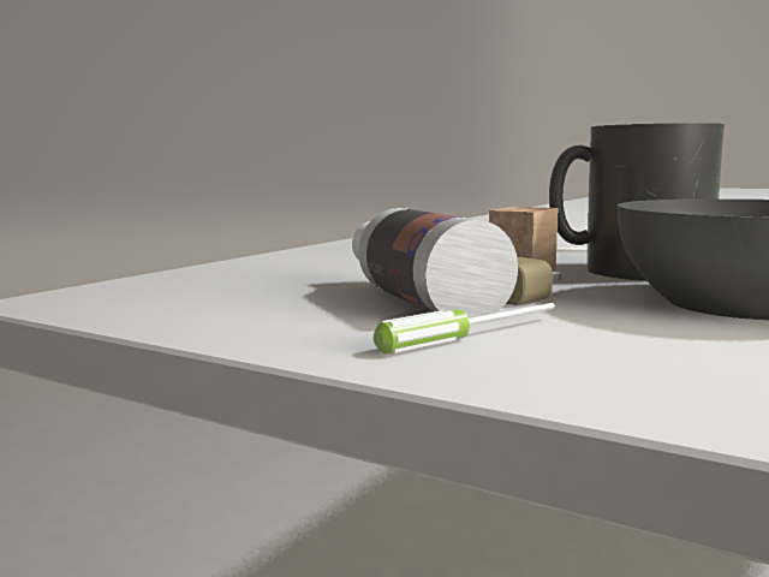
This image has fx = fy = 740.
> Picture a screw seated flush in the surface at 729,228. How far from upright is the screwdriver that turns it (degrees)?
86°.
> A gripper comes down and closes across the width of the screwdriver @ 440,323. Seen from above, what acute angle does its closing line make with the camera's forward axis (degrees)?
37°.
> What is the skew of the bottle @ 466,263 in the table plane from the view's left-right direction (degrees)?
67°.
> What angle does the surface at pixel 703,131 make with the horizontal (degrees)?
90°.
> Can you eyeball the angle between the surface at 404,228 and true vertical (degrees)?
46°.
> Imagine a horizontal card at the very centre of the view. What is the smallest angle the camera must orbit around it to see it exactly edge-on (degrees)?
10°.
